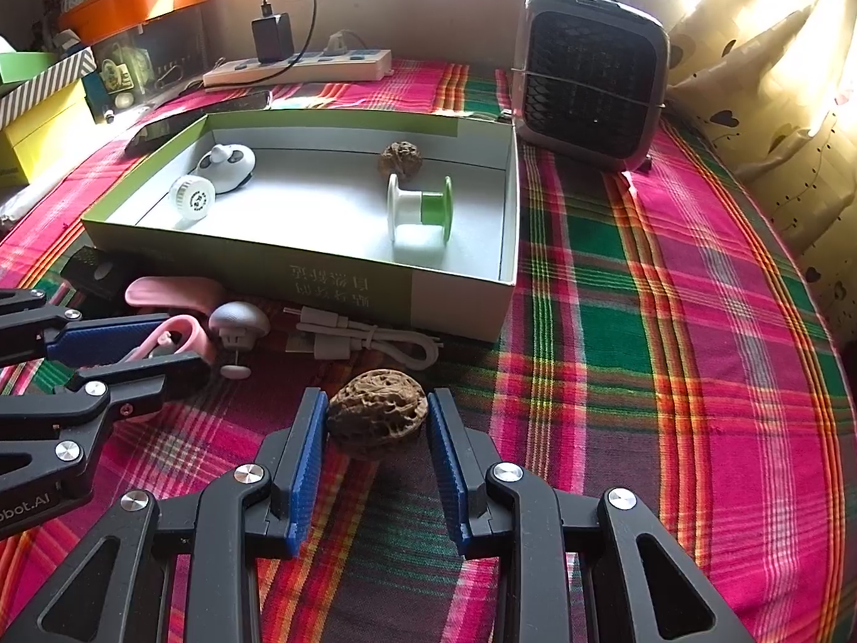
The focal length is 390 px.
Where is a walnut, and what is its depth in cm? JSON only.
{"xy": [381, 409], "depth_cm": 10.6}
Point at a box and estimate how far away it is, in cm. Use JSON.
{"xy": [304, 233], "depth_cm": 20.9}
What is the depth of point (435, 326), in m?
0.16
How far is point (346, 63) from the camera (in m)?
0.39
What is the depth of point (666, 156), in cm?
28.5
